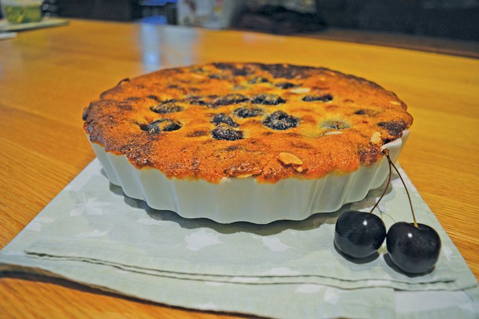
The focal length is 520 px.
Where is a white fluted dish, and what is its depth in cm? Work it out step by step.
Position in the image: (246, 190)
Endpoints: (112, 183), (383, 180)
Span in the image = √((383 − 112)² + (183 − 180)²) = 271 px
Real span ≈ 16.5 cm
Depth = focal length × real span / span in the image = 520 × 16.5 / 271 = 31.7 cm
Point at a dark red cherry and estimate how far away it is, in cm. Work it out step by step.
Position in the image: (413, 247)
Endpoints: (387, 231), (436, 261)
Span in the image = √((436 − 387)² + (261 − 231)²) = 57 px
Real span ≈ 3.1 cm
Depth = focal length × real span / span in the image = 520 × 3.1 / 57 = 28.3 cm
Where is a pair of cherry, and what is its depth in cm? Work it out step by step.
Position in the image: (399, 236)
Endpoints: (337, 219), (438, 253)
Span in the image = √((438 − 337)² + (253 − 219)²) = 107 px
Real span ≈ 5.9 cm
Depth = focal length × real span / span in the image = 520 × 5.9 / 107 = 28.7 cm
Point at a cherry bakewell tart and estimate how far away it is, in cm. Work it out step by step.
Position in the image: (246, 140)
Endpoints: (90, 140), (406, 137)
Span in the image = √((406 − 90)² + (140 − 137)²) = 316 px
Real span ≈ 20.9 cm
Depth = focal length × real span / span in the image = 520 × 20.9 / 316 = 34.4 cm
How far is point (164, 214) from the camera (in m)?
0.335
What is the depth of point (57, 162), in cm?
41.1
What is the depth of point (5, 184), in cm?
37.1
